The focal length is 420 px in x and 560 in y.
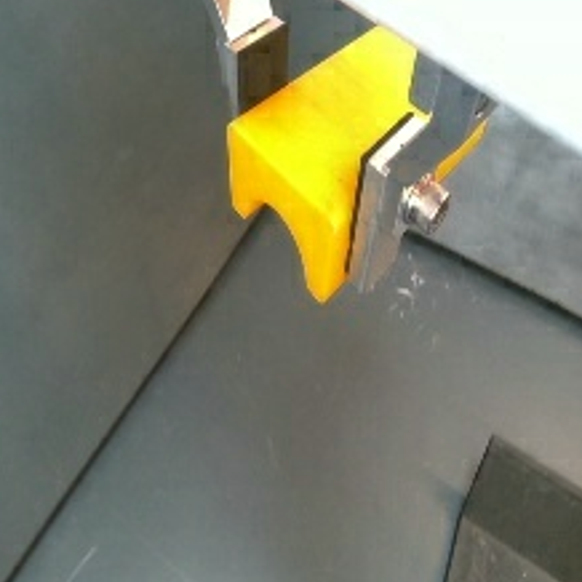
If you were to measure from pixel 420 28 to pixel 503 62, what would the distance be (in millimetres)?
16

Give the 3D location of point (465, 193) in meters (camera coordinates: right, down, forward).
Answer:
(0.138, -0.058, 0.331)

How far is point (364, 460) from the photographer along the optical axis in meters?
0.266

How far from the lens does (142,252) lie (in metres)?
0.286

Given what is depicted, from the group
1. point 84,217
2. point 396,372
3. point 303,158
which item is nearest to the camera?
point 303,158

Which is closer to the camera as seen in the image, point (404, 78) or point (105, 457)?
point (404, 78)

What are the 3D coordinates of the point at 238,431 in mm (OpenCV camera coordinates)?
(-34, 69, 274)

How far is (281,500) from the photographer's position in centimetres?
25.4

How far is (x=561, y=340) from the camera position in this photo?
12.24 inches

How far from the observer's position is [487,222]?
0.327 meters

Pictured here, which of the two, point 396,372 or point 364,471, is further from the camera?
point 396,372

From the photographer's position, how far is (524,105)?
0.069m

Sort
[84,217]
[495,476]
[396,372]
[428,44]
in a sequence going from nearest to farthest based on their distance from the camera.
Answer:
[428,44] < [495,476] < [84,217] < [396,372]

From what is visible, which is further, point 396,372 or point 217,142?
point 217,142

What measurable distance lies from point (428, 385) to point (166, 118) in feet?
0.775

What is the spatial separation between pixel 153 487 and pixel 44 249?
4.99 inches

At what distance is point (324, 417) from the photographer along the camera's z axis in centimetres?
28.0

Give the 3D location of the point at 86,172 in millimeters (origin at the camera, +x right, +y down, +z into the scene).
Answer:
(-131, -57, 264)

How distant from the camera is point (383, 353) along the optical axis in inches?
11.94

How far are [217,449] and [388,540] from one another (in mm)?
112

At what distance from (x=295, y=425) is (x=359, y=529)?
0.062 metres

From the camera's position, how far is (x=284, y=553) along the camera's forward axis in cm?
24.0

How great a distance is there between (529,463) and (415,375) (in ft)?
0.273
